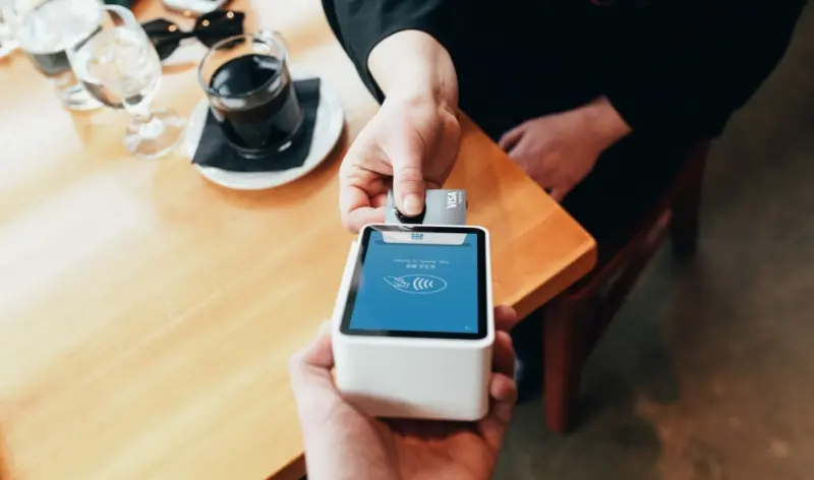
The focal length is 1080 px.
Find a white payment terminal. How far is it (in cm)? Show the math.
Location: (415, 322)
Endpoints: (411, 416), (421, 225)
Span in the image = √((421 − 411)² + (416 − 225)²) = 191 px
True span ≈ 13.7 cm
Depth = focal length × true span ÷ span in the image = 1080 × 13.7 ÷ 191 = 77.5 cm
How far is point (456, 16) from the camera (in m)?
1.080
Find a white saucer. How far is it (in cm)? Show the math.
Location: (283, 177)
Endpoints: (193, 165), (342, 126)
Span in the image = √((342 − 193)² + (165 − 126)²) = 154 px
True span ≈ 14.3 cm
Depth = focal length × true span ÷ span in the image = 1080 × 14.3 ÷ 154 = 100.3 cm
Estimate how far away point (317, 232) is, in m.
0.948
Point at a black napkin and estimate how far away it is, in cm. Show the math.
Location: (268, 162)
Endpoints: (193, 163), (315, 118)
Span in the image = √((315 − 193)² + (163 − 118)²) = 130 px
True span ≈ 12.1 cm
Depth = focal length × true span ÷ span in the image = 1080 × 12.1 ÷ 130 = 100.5 cm
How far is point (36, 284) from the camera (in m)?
0.943
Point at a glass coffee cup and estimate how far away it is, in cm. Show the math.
Location: (252, 93)
Endpoints: (234, 37), (272, 154)
Span in the image = √((272 − 234)² + (154 − 37)²) = 123 px
True span ≈ 11.2 cm
Depth = focal length × true span ÷ span in the image = 1080 × 11.2 ÷ 123 = 98.3 cm
